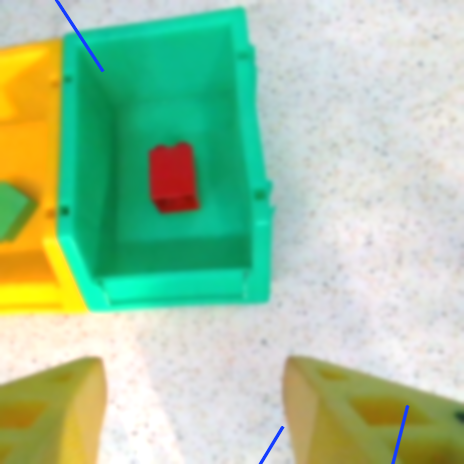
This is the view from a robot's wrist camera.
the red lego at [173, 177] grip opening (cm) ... 3.1
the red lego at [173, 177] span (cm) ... 4.7
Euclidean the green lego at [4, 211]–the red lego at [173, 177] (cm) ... 14.0
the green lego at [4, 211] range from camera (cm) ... 29.7
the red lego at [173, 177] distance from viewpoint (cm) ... 26.3
